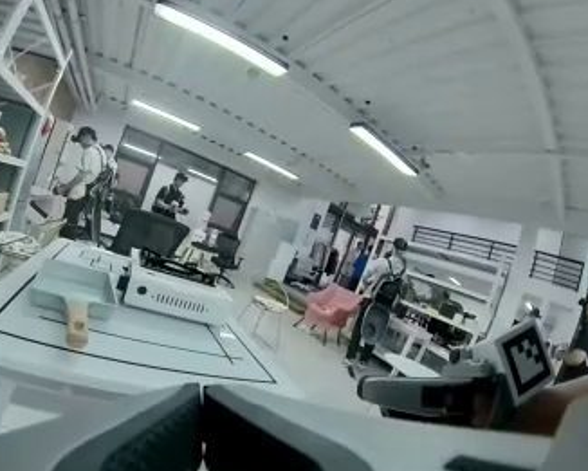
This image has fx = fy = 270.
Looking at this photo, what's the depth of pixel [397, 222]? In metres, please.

4.929m

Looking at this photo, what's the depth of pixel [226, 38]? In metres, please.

1.933m

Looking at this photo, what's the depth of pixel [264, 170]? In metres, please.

4.812m

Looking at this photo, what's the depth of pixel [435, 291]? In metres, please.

3.957m

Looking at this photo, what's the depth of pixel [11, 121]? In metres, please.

1.246m

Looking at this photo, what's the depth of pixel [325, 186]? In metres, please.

5.095m

